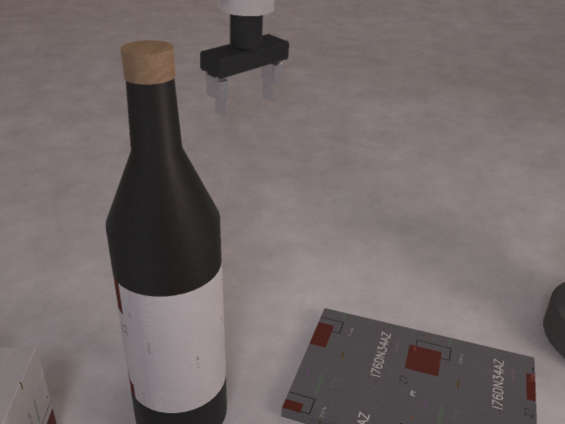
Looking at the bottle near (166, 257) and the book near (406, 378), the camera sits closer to the bottle.
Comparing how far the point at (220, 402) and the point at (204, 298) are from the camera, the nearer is the point at (204, 298).
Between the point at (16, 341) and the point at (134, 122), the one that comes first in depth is the point at (134, 122).
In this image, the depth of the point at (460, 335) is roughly twenty-three inches.
